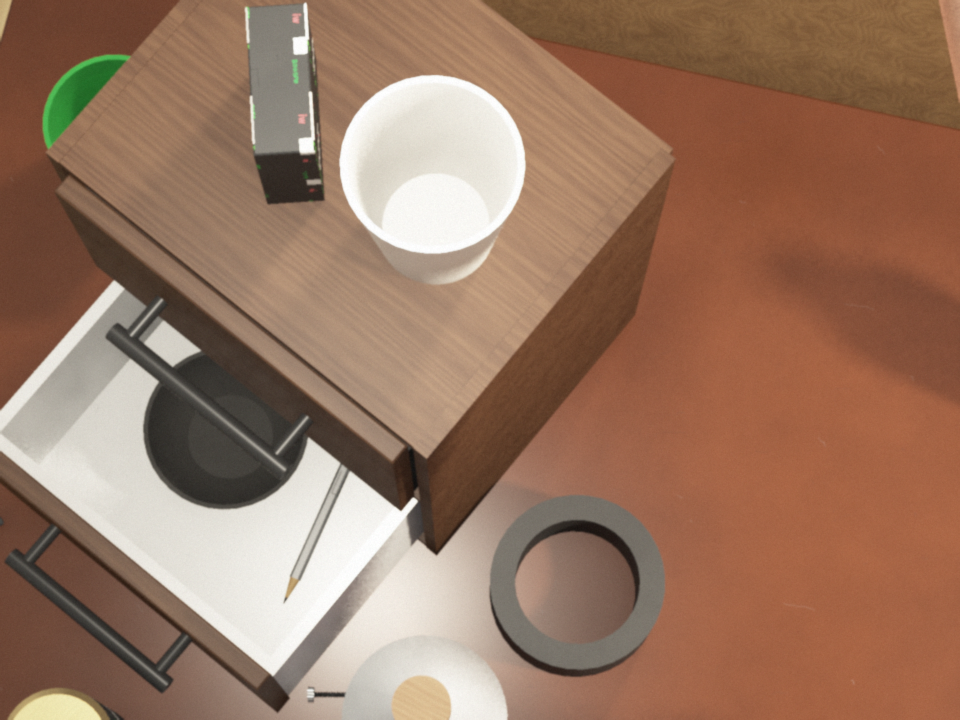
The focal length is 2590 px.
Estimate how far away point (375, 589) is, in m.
1.61
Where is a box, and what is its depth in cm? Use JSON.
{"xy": [285, 103], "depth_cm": 124.0}
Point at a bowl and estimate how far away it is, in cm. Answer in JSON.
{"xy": [206, 451], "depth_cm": 162.3}
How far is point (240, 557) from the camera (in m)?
1.61
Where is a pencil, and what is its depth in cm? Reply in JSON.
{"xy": [317, 529], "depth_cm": 160.9}
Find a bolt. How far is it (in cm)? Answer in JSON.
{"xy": [323, 694], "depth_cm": 160.0}
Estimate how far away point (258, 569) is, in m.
1.61
